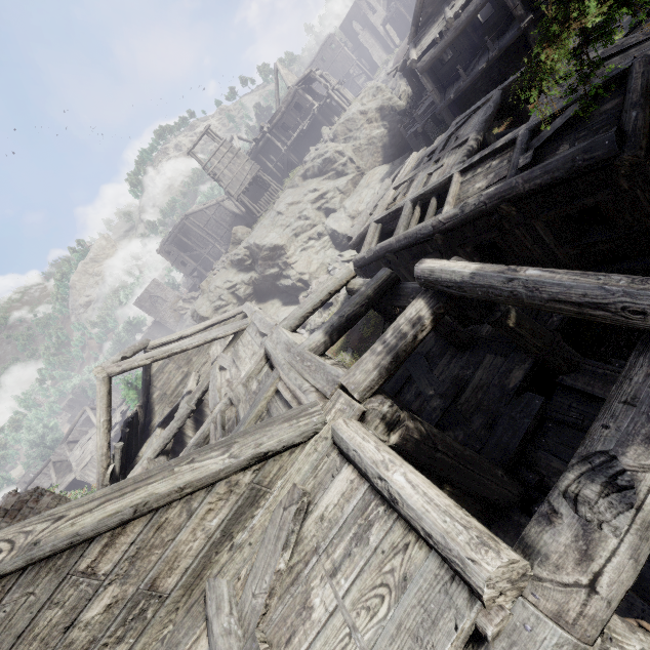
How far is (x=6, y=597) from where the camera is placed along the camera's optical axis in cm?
315

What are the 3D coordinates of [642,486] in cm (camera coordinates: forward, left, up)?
(221, -213, -108)

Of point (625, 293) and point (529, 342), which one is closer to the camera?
point (625, 293)

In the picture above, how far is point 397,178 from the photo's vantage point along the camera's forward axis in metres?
15.2

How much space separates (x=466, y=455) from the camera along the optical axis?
4451 mm

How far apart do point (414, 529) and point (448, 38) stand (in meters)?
22.0

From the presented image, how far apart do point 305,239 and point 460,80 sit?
12.9 metres

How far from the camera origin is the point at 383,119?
26612mm

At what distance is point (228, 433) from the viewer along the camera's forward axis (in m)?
6.85

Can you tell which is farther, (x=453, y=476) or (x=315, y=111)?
(x=315, y=111)

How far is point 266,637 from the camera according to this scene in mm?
3069

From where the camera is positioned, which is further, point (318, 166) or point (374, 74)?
point (374, 74)

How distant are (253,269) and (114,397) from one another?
148 ft

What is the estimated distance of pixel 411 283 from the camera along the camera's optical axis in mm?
6328

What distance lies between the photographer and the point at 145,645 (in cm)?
367

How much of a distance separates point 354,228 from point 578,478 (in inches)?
597

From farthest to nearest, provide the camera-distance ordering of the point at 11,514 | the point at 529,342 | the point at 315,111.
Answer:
the point at 315,111 > the point at 11,514 > the point at 529,342

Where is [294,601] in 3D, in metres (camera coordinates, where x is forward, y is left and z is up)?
(3.09, 0.29, -2.59)

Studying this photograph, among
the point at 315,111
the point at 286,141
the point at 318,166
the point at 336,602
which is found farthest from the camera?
the point at 286,141

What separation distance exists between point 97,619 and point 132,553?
0.78 metres

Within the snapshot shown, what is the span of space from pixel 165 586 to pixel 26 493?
12980 mm

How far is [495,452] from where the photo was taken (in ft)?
17.5

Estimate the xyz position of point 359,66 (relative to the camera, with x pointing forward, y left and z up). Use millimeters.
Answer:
(57572, -6005, 45578)
